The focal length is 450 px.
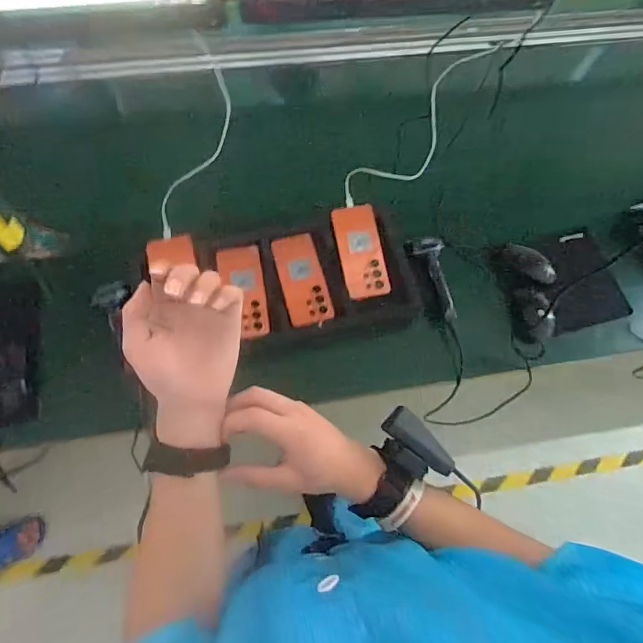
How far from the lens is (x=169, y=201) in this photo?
75.8cm

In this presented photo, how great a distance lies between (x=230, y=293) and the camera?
0.377 metres

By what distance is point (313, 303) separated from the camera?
0.781m

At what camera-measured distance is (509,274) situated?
0.884 meters

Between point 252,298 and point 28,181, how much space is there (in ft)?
1.537

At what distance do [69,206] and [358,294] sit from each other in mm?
559

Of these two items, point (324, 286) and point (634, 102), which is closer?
point (324, 286)

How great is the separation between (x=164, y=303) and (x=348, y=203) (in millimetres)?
537

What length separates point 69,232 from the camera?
2.720 feet

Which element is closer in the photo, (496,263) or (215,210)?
(215,210)

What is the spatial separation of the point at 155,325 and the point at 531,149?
179.2cm

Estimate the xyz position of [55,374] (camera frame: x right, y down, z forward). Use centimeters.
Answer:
(-48.3, 9.6, 80.6)

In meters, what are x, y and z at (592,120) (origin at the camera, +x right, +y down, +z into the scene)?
(0.887, -0.662, 1.505)

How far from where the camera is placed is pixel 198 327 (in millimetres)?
381

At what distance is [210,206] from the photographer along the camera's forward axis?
776 millimetres

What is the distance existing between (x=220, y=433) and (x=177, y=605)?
0.145 metres

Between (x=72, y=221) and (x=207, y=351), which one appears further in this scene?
(x=72, y=221)

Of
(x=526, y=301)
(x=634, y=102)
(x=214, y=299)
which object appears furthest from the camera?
(x=634, y=102)

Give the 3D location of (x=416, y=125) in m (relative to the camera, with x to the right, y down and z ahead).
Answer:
(0.159, -0.332, 0.761)

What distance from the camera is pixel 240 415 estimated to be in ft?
1.307

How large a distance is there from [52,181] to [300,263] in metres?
0.479

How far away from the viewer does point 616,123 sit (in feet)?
4.550

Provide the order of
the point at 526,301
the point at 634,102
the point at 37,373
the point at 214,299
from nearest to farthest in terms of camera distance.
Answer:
the point at 214,299 → the point at 37,373 → the point at 526,301 → the point at 634,102
